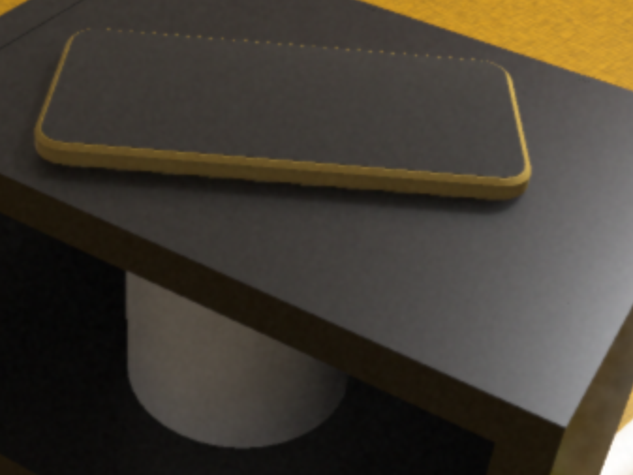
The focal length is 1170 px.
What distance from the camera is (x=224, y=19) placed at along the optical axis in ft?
1.410

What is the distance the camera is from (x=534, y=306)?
320 mm

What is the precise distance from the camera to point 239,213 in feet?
1.117

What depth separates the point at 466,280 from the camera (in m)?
0.326

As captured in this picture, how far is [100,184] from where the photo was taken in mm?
345

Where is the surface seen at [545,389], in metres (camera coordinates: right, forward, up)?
(0.057, 0.295, -0.038)

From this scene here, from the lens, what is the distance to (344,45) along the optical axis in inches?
16.63

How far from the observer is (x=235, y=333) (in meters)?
0.410

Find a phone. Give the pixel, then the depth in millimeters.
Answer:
(284, 115), 368 millimeters

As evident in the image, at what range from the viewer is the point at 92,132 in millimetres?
351
